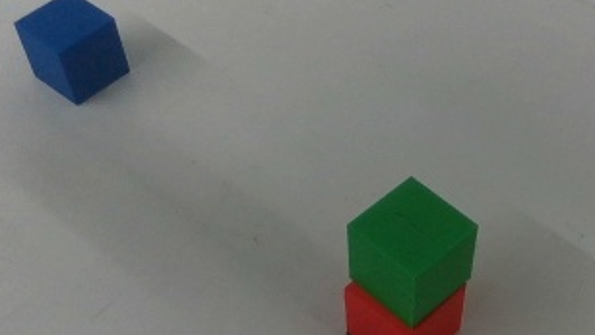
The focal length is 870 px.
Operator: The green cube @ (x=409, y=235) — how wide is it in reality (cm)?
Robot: About 6.6 centimetres.
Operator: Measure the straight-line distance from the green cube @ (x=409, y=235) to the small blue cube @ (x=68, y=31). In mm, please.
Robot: About 315 millimetres.
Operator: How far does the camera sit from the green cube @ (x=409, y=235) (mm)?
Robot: About 454 millimetres.
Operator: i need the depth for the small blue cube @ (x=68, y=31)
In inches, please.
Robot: About 24.0 inches.
